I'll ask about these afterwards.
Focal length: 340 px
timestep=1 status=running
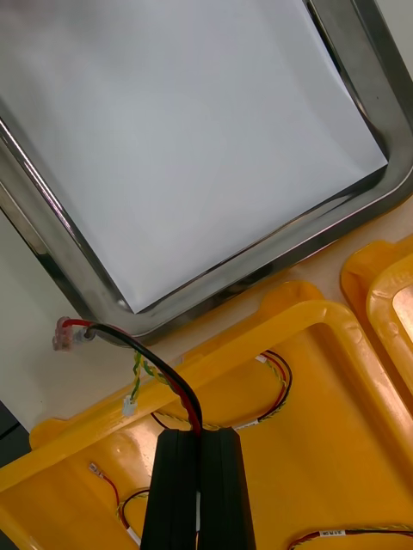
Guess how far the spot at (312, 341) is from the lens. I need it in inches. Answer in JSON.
{"value_in": 10.8}

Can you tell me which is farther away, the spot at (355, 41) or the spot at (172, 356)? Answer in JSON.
{"value": "spot at (172, 356)"}

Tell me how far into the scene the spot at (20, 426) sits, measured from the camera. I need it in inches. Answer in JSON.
{"value_in": 12.8}

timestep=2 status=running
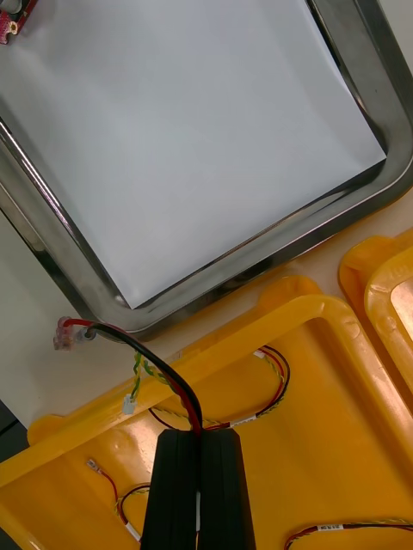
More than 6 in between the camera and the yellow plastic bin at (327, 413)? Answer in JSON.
{"value": true}

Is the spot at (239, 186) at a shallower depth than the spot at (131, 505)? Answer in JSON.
{"value": true}

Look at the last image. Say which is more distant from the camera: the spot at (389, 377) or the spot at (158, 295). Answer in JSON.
{"value": "spot at (158, 295)"}

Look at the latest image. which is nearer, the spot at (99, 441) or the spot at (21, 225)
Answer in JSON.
{"value": "spot at (21, 225)"}

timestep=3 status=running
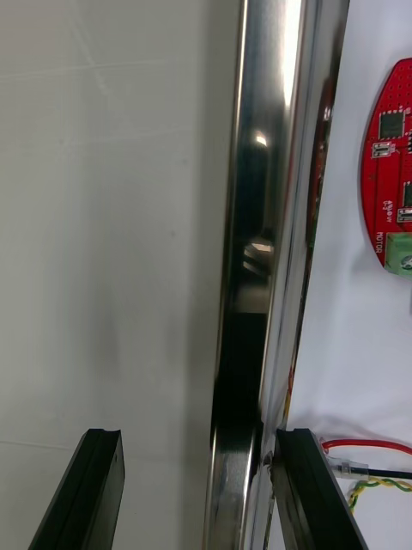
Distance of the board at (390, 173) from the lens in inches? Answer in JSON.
{"value_in": 3.5}

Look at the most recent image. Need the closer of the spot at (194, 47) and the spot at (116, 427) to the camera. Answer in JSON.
{"value": "spot at (194, 47)"}

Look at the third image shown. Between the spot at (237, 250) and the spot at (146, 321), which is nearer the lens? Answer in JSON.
{"value": "spot at (237, 250)"}

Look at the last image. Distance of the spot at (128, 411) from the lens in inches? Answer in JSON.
{"value_in": 5.0}

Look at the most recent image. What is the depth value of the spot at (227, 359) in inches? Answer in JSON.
{"value_in": 3.1}

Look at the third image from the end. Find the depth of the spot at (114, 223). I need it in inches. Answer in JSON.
{"value_in": 10.1}

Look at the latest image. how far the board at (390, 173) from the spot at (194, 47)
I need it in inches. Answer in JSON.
{"value_in": 2.4}

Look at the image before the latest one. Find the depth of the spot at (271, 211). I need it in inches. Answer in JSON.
{"value_in": 9.6}

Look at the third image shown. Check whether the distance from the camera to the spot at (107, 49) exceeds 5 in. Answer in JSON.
{"value": false}

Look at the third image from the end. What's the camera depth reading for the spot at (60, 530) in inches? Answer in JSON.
{"value_in": 11.4}

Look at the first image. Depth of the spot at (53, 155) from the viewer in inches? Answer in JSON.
{"value_in": 9.7}

